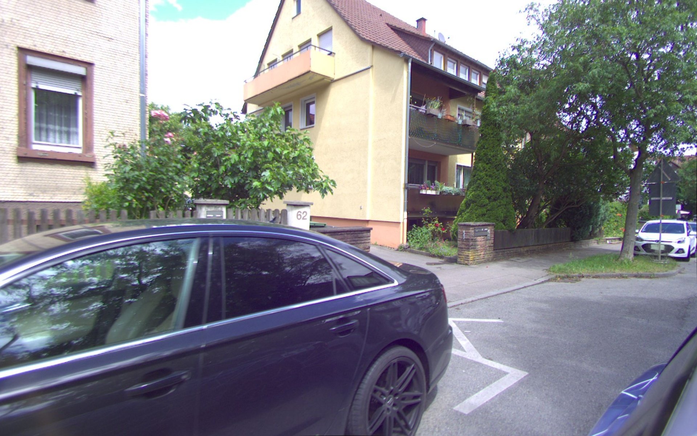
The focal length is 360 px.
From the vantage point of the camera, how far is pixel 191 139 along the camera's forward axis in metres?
11.0

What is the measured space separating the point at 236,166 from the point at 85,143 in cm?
327

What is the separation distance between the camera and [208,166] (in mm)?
11069

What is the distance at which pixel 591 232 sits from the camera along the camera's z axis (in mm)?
16490

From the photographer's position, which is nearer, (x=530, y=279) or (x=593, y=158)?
(x=530, y=279)

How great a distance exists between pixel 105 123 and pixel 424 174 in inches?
496

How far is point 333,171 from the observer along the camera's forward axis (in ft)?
50.5

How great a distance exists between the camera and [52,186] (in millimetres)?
6535

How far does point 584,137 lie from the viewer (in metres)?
14.2

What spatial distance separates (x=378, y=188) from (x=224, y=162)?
6.15 m

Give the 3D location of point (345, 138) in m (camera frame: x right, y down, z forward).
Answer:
(0.07, -2.98, 14.80)

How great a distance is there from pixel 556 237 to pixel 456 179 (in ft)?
16.7

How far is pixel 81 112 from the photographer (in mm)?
6843

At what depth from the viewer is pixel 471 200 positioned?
12.5 m

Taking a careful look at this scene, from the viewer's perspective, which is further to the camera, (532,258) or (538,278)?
(532,258)

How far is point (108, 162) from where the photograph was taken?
569cm

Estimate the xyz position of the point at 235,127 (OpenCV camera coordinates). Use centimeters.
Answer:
(-247, -190, 822)

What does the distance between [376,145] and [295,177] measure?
5.99 metres

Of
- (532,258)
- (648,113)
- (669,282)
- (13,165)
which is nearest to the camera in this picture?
(13,165)

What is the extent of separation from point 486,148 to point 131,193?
35.5 ft

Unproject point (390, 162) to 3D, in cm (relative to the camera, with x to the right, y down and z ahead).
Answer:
(170, -180, 1309)

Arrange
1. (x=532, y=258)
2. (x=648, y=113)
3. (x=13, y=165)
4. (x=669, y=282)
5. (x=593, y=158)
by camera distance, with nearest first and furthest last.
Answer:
(x=13, y=165), (x=669, y=282), (x=648, y=113), (x=532, y=258), (x=593, y=158)
